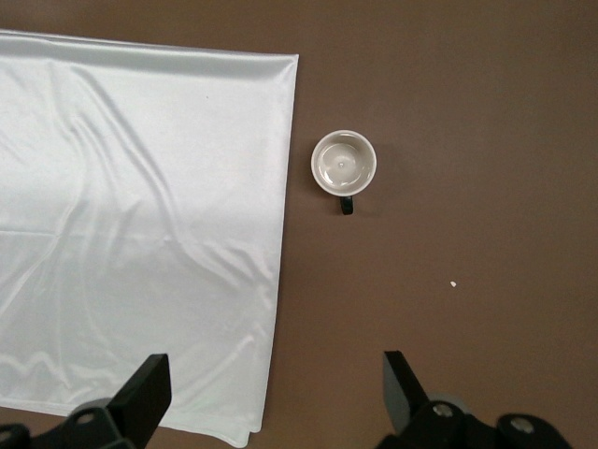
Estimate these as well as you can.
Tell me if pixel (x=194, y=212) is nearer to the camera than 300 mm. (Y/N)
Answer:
N
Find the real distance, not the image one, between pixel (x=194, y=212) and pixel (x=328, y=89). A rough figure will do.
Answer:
The 3D distance between pixel (x=194, y=212) and pixel (x=328, y=89) comes to 31 cm.
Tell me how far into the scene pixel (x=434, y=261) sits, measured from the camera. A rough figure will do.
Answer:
Pixel (x=434, y=261) is at a depth of 62 cm.
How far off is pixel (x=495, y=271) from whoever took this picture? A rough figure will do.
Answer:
Pixel (x=495, y=271) lies at roughly 61 cm from the camera.
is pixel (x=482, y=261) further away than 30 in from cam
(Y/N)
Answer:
N
